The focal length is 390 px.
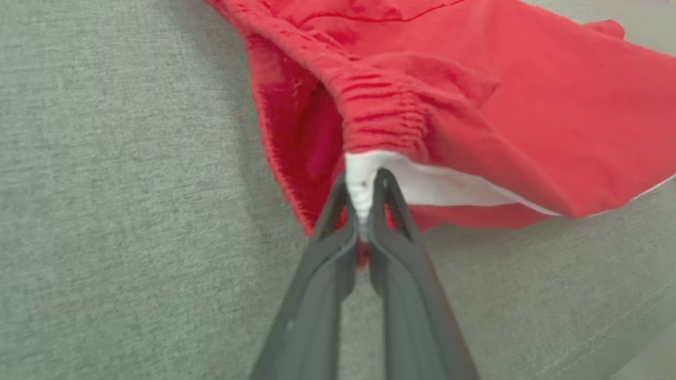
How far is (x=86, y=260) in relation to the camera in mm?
124

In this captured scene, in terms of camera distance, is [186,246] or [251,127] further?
[251,127]

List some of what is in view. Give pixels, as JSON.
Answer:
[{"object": "garment", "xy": [453, 50]}]

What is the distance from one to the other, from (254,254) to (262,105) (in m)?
0.060

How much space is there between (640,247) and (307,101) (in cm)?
20.2

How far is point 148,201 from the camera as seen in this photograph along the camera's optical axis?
137mm

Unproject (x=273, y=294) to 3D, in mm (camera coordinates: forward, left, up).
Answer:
(135, 22, -36)

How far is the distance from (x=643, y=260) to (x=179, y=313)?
0.233 meters

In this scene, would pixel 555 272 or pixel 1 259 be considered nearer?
pixel 1 259

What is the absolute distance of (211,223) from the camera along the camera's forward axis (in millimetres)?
140

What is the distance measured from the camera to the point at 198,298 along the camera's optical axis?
0.420ft

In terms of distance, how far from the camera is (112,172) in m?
0.138

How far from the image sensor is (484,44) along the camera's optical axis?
0.760 feet

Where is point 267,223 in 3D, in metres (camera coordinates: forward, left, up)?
(0.145, 0.026, -0.012)

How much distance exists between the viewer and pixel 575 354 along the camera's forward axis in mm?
163

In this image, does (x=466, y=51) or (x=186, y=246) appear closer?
(x=186, y=246)

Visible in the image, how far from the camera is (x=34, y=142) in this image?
135mm

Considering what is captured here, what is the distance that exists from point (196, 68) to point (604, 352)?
226 millimetres
